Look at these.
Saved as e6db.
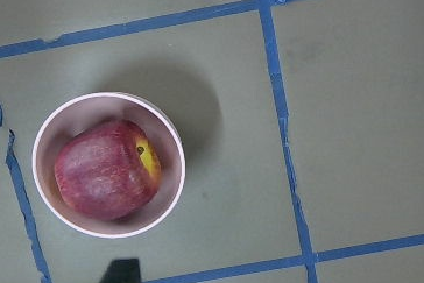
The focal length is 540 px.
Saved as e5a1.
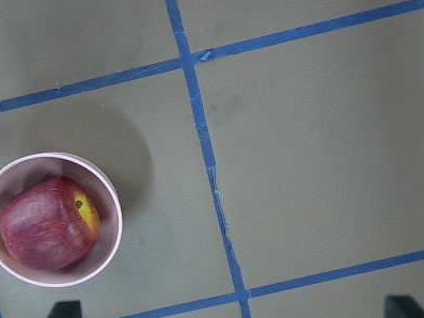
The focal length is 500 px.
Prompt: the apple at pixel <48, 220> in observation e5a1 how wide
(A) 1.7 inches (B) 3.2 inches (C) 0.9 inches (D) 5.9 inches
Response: (B)

